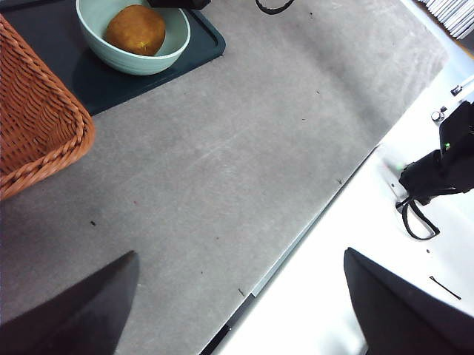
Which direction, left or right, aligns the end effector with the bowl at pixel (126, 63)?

left

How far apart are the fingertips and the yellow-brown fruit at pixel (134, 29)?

roughly 33.7 cm

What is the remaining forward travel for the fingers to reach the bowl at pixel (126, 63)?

roughly 28.1 cm

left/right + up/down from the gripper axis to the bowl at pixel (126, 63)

left by 12.7 cm and up by 6.0 cm

